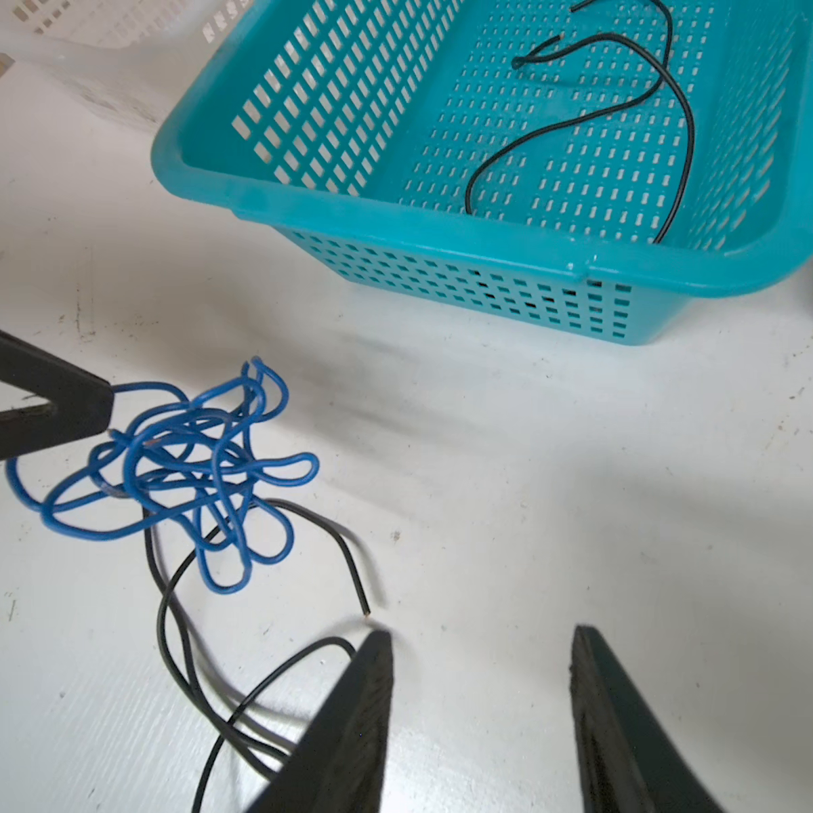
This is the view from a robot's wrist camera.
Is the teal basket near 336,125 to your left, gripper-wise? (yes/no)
Yes

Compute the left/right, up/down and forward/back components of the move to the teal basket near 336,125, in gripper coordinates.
8.7 centimetres to the left, 10.2 centimetres up, 25.1 centimetres forward

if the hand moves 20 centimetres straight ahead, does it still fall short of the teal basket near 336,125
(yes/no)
Yes

